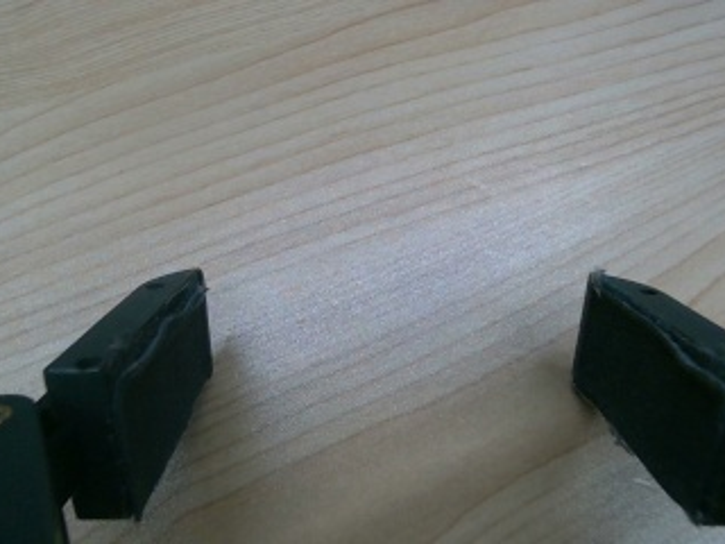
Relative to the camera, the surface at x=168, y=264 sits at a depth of 11.8cm.
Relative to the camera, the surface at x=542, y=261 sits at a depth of 12.3cm.
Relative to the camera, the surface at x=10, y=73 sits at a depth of 14.3cm.
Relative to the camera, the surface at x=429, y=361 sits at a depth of 11.1cm.
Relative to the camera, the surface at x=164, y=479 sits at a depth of 9.7cm.
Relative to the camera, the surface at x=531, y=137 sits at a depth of 14.0cm.
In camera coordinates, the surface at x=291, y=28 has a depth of 15.6cm.
